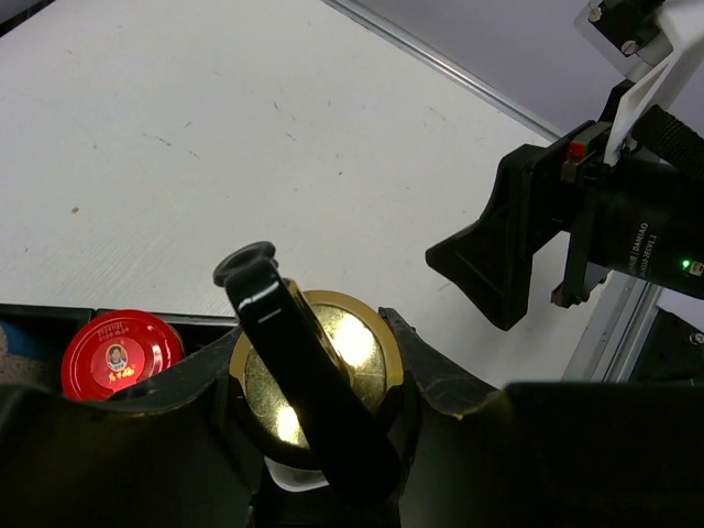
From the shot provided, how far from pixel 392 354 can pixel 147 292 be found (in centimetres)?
35.9

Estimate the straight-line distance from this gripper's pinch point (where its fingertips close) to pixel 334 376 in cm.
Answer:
6.4

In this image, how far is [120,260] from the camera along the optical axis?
16.10 inches

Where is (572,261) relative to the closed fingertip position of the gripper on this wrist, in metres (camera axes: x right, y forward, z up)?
(0.122, 0.070, 0.020)

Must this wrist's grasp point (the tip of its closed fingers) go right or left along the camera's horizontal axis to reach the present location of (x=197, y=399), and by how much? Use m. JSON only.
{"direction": "left", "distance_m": 0.019}

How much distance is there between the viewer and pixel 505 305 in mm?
236

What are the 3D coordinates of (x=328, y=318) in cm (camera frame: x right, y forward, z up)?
(-0.4, 10.8, -1.3)

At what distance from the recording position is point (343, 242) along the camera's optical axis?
0.44 m

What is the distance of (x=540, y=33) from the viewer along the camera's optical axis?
49.5 cm

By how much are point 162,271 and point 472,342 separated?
30.5 centimetres

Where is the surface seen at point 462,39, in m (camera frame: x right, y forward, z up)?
(0.154, 0.556, 0.297)

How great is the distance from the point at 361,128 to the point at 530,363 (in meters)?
0.30

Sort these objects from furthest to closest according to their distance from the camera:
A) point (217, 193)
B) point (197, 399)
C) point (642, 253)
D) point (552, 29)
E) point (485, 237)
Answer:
point (552, 29)
point (217, 193)
point (485, 237)
point (642, 253)
point (197, 399)

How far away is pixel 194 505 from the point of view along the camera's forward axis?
0.232ft

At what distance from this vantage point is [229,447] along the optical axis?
83mm

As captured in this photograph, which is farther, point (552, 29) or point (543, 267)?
point (552, 29)

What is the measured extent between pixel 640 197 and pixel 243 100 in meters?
0.41

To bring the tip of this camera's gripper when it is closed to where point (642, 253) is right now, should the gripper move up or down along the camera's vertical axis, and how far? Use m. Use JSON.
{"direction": "up", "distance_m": 0.023}

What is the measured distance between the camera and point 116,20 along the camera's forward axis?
0.50m

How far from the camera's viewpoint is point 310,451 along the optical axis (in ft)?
0.30

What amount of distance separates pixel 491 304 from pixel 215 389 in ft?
0.67

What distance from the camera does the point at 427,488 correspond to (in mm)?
64

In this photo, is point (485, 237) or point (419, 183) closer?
point (485, 237)

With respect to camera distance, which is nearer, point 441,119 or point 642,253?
point 642,253

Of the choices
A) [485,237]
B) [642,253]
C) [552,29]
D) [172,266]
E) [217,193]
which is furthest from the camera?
[552,29]

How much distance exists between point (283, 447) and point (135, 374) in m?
0.19

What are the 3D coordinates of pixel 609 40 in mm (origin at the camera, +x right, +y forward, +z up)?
(111, 177, 95)
